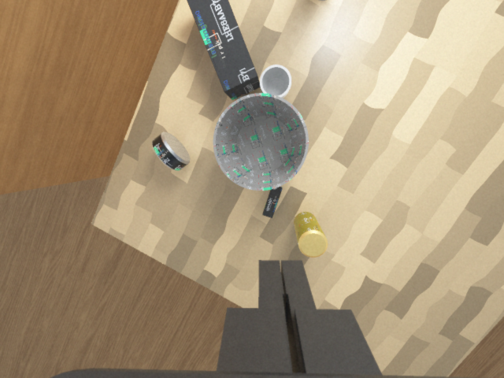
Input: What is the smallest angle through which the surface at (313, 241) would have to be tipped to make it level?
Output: 0 deg
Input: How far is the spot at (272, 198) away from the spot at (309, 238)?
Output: 13.9 centimetres
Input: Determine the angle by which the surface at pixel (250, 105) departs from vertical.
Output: 8 deg
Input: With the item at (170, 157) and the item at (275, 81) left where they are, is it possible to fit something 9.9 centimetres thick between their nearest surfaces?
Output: Yes
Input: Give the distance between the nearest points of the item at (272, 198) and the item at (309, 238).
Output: 5.1 centimetres
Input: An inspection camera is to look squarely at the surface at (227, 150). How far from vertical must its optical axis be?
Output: 80 deg
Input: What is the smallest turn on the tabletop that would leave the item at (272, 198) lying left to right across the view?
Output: 73 deg
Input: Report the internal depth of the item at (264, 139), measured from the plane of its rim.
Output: 11.8 centimetres
